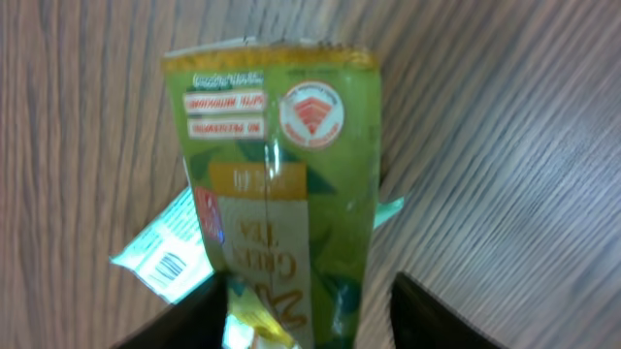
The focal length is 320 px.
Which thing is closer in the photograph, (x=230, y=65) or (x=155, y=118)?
(x=230, y=65)

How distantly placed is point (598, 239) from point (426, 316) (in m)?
0.135

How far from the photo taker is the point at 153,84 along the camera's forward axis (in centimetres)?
14.3

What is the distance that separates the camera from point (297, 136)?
0.229ft

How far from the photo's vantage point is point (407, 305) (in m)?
0.077

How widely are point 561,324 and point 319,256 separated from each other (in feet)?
0.550

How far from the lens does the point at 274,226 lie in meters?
0.075

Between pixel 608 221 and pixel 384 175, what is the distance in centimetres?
10.2

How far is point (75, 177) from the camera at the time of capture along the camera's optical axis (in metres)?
0.166

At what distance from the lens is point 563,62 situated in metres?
0.121

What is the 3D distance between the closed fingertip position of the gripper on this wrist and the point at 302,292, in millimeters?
18

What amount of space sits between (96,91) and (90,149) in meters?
0.031

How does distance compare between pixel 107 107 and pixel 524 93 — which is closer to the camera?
pixel 524 93

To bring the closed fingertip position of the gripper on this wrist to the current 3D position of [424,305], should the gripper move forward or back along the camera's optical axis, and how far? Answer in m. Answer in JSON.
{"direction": "back", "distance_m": 0.025}

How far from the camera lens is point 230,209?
7.7 centimetres

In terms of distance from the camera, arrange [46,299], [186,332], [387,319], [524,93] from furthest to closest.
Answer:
[46,299]
[387,319]
[524,93]
[186,332]

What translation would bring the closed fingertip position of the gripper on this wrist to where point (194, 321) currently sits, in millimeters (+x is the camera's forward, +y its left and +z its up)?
(-26, 25, 2)

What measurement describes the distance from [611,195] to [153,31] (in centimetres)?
21.1

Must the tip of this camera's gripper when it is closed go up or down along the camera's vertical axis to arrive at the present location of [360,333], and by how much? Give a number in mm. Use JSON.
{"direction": "down", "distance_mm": 58}

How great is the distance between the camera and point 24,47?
144 mm

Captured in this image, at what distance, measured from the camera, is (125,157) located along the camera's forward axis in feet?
0.520

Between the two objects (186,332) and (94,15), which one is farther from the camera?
(94,15)

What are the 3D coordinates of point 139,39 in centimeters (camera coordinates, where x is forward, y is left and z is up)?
(13.7, 7.4, 5.9)

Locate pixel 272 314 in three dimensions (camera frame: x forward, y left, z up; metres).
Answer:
(0.082, 0.009, -0.037)

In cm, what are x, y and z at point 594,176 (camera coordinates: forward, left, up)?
(13.4, -12.4, -0.2)

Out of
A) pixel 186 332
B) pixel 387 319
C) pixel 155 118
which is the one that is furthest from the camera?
pixel 387 319
